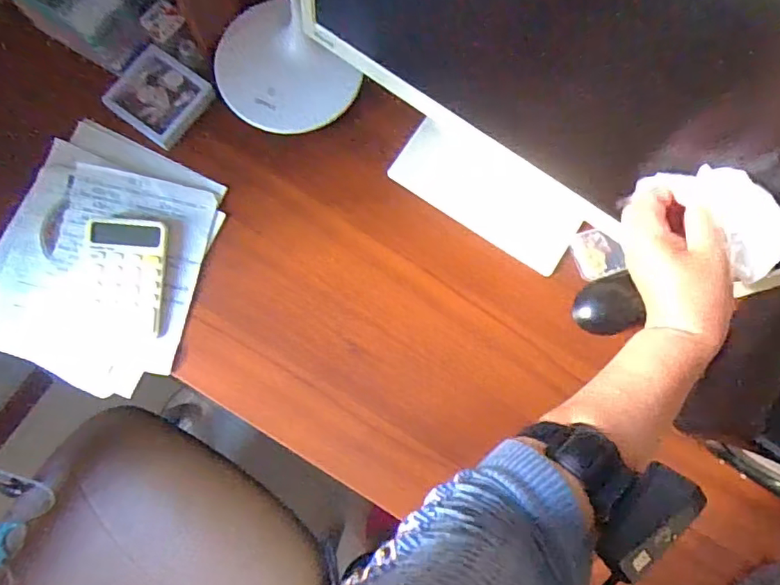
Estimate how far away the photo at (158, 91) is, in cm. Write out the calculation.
Opposite edges: (127, 68), (192, 124)
Real span ≈ 9.6 cm
Span in pixels = √((192 - 127)² + (124 - 68)²) = 86 px
Focal length ≈ 550 px
Depth = focal length × real span / span in pixels = 550 × 9.6 / 86 = 61.4 cm
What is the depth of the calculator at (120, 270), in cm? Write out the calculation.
Opposite edges: (144, 220), (144, 335)
Real span ≈ 12.1 cm
Span in pixels = 335 - 220 = 115 px
Depth = focal length × real span / span in pixels = 550 × 12.1 / 115 = 57.9 cm
